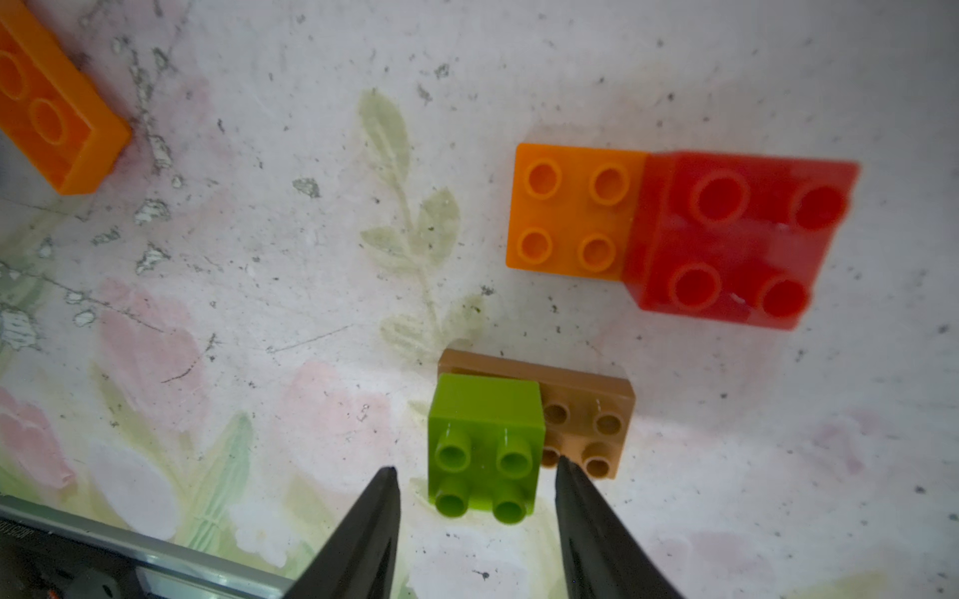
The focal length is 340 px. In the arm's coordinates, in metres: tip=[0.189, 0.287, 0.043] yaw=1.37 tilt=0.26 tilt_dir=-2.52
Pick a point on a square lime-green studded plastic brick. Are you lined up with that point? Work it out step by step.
Square lime-green studded plastic brick: at (485, 435)
Going straight down, the gripper lands at: (477, 484)
Offset right in the image ≈ 0.003 m
Offset up in the image ≈ 0.017 m
Image right, in the arm's axes = (cos(yaw), sin(yaw)) = (cos(1.37), sin(1.37)) = (0.199, 0.980)
Image up, in the arm's axes = (-sin(yaw), cos(yaw)) = (-0.980, 0.199)
Move = offset right × image right + offset up × image up = 0.003 × (0.199, 0.980) + 0.017 × (-0.980, 0.199) = (-0.016, 0.006) m
New position = tip + move = (0.189, 0.287) + (-0.016, 0.006) = (0.173, 0.293) m
Length of the move = √((-0.016)² + 0.006²) = 0.017 m
Lined up (within 0.02 m)? 0.017 < 0.02, so yes
